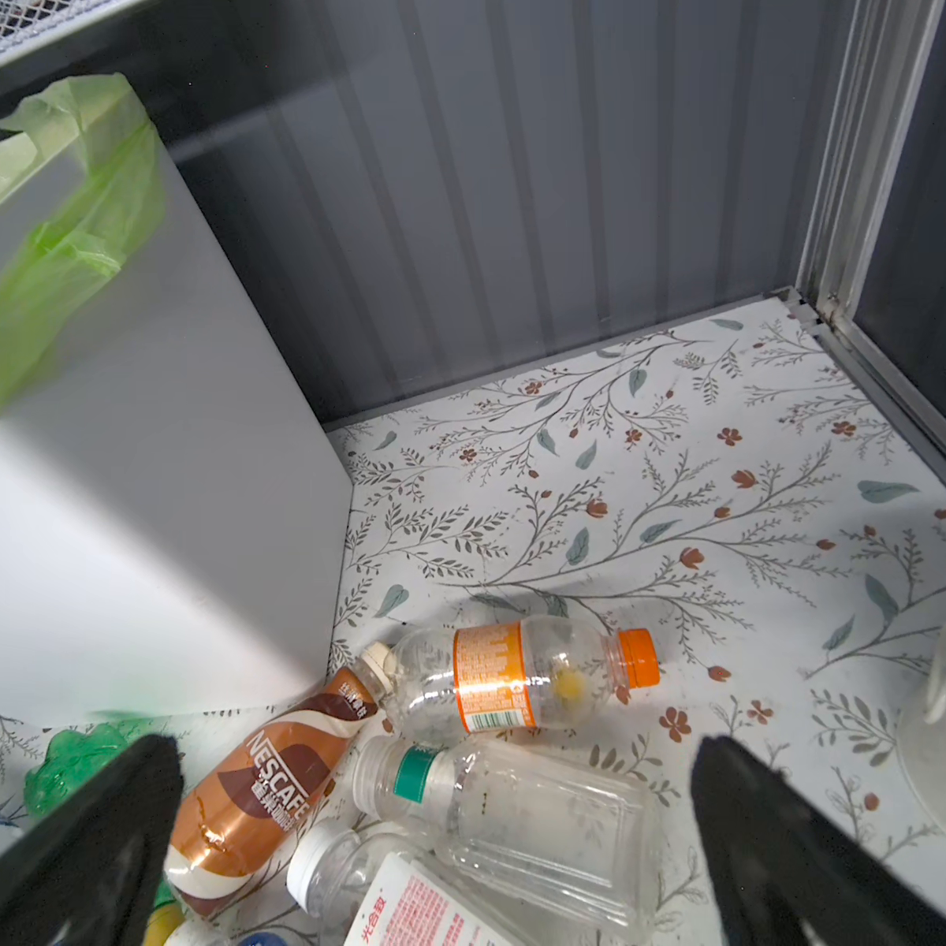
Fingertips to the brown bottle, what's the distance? 265 millimetres.
